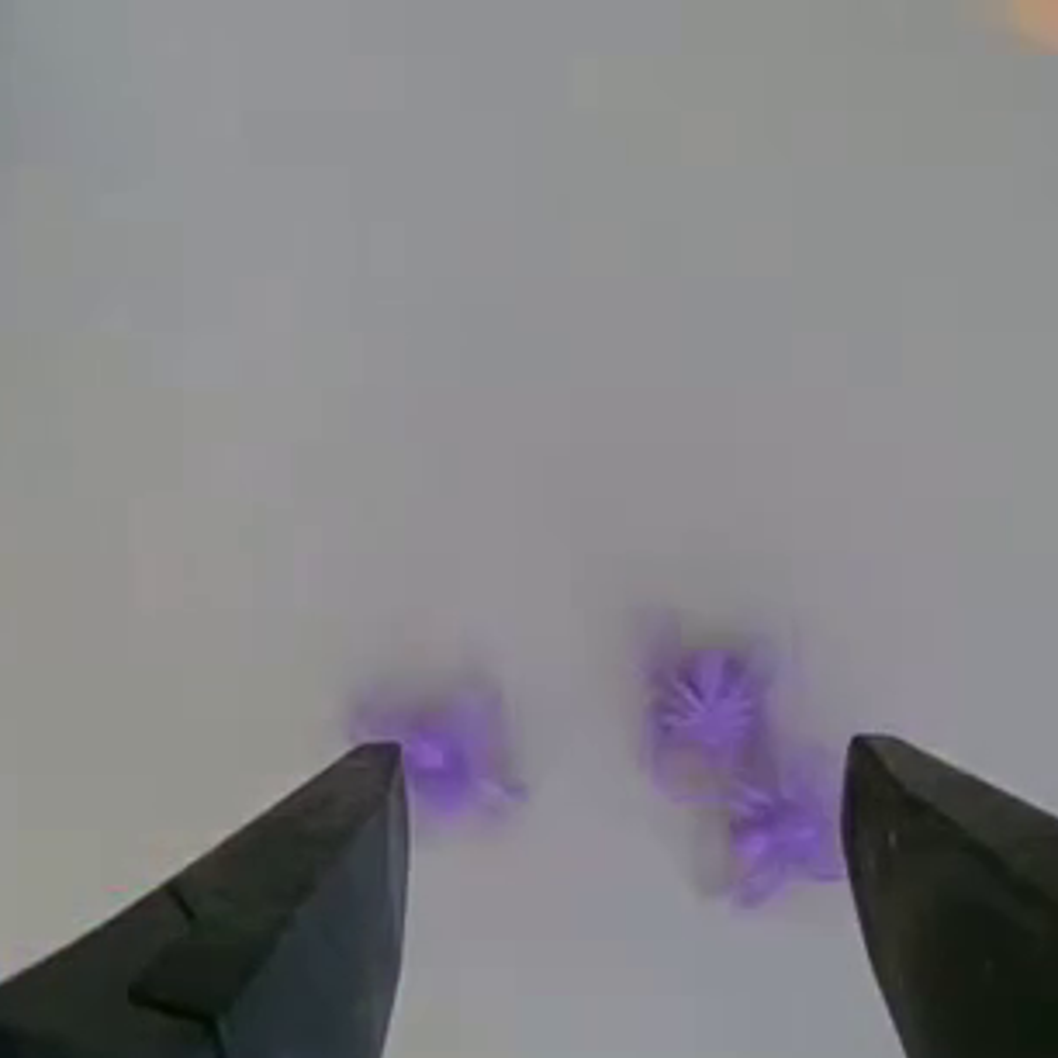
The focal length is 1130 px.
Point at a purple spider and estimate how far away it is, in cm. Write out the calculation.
Position in the image: (451, 727)
Endpoints: (425, 698), (448, 817)
Span in the image = sqrt((448 - 425)^2 + (817 - 698)^2) = 121 px
Actual span: about 2.2 cm
Distance = focal length * actual span / span in the image = 1130 * 2.2 / 121 = 20.5 cm
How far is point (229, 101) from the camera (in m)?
0.185
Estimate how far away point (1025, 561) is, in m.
0.183
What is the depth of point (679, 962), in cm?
19.8
